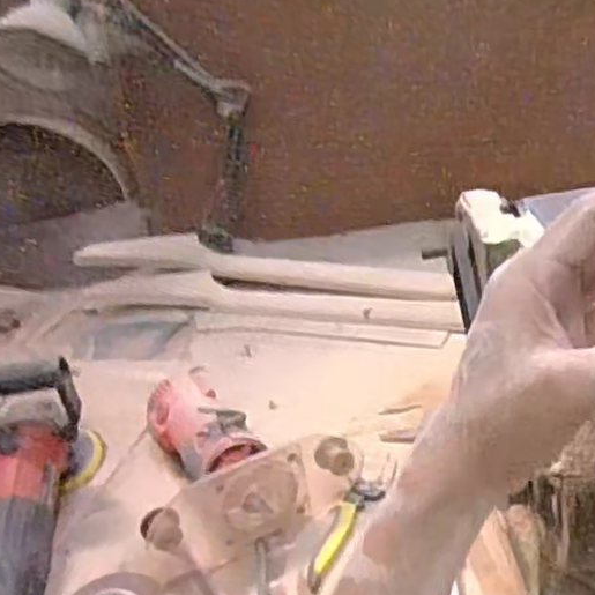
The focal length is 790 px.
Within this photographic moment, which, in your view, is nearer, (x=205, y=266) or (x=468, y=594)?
(x=468, y=594)

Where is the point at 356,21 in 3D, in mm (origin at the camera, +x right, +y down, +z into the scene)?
(86, -388, 1145)

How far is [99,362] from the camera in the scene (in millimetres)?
1043

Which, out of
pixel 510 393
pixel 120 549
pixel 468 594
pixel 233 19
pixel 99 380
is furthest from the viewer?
pixel 233 19

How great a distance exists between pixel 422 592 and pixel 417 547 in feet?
0.064

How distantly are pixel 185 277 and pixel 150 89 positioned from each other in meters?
0.262

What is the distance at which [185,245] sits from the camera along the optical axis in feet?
3.995

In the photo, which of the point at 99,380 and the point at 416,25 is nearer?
the point at 99,380

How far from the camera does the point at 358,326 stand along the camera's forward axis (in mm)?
997

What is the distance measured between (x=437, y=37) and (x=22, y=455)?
0.802 meters

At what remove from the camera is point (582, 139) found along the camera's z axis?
124.9 cm

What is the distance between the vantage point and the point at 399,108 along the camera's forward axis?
1.206 meters

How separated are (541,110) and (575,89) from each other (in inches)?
2.41

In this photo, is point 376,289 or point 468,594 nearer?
point 468,594

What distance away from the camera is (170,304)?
3.755 feet

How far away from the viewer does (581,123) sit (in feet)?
4.060

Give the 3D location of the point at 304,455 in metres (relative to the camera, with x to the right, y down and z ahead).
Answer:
(0.007, 0.143, 0.711)

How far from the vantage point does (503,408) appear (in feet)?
0.991

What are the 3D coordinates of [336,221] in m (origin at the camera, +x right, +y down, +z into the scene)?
(0.064, -0.120, 1.267)

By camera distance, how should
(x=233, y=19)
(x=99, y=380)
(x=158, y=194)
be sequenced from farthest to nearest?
(x=158, y=194) → (x=233, y=19) → (x=99, y=380)

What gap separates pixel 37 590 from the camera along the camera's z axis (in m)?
0.678

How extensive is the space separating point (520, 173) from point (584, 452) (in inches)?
32.65

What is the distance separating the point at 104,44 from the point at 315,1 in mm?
290
